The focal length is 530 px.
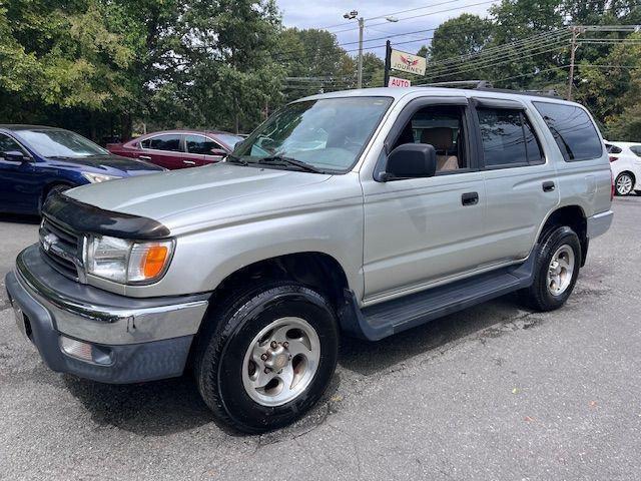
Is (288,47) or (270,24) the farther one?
(288,47)

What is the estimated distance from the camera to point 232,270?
102 inches

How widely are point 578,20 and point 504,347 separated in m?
61.0

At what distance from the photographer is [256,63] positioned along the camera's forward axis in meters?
22.3

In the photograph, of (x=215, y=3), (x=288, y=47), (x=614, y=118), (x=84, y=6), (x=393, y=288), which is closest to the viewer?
(x=393, y=288)

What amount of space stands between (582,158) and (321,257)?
318 centimetres

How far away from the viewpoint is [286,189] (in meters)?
2.89

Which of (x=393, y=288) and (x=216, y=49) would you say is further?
(x=216, y=49)

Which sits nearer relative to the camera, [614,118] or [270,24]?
[270,24]

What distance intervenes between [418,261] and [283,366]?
1.17 meters

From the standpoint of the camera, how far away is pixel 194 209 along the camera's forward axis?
8.48 feet

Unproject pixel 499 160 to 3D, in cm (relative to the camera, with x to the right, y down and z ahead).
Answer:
(140, -62, 411)

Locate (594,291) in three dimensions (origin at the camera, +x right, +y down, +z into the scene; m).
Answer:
(2.95, 0.54, 5.66)

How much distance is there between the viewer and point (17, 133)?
26.9 ft

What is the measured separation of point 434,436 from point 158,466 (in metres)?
1.43

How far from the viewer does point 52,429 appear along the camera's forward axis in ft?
9.28

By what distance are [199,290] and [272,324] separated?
1.51ft

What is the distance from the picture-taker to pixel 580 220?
5027mm

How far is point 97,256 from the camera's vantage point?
99.6 inches

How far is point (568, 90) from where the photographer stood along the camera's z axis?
41.4 m

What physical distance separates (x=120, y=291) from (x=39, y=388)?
132cm

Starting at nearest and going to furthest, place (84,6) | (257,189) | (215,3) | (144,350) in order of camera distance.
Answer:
(144,350)
(257,189)
(84,6)
(215,3)

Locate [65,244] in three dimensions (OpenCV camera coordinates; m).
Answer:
(-1.37, 0.02, 2.82)
